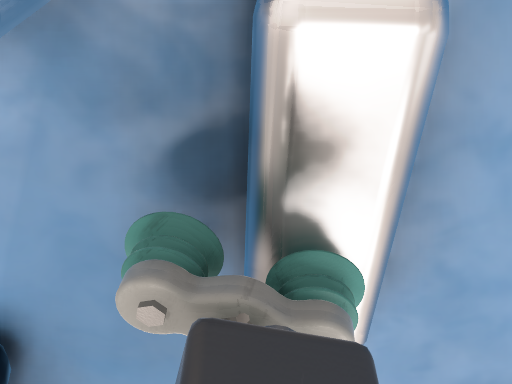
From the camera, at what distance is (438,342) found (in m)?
0.217

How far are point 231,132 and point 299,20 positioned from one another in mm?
61

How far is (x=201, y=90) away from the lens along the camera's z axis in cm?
15.3

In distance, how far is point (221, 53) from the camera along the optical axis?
14.6cm

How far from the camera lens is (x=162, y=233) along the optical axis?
140 millimetres

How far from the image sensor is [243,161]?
167 mm

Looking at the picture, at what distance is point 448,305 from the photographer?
0.203m

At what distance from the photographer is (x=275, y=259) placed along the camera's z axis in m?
0.147

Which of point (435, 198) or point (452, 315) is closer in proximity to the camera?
point (435, 198)

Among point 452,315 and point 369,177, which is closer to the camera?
point 369,177

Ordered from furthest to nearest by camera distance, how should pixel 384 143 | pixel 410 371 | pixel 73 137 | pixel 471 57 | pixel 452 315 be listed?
pixel 410 371
pixel 452 315
pixel 73 137
pixel 471 57
pixel 384 143

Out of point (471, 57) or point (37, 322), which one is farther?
point (37, 322)

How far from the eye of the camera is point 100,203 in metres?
0.181

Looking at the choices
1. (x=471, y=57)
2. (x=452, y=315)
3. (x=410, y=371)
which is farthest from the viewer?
(x=410, y=371)

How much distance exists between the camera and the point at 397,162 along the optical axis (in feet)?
0.414

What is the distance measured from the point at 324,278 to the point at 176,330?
47 millimetres

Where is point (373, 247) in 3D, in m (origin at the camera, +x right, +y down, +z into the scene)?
(0.037, 0.017, 0.143)

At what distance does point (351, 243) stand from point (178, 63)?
0.080 metres

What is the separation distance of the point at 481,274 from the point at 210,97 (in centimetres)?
13.5

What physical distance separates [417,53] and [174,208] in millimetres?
108

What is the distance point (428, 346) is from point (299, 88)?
16.2cm

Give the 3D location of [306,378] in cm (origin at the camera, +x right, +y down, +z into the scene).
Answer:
(0.8, 2.8, 6.9)

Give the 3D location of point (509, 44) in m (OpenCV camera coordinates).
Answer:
(0.078, -0.045, 0.140)
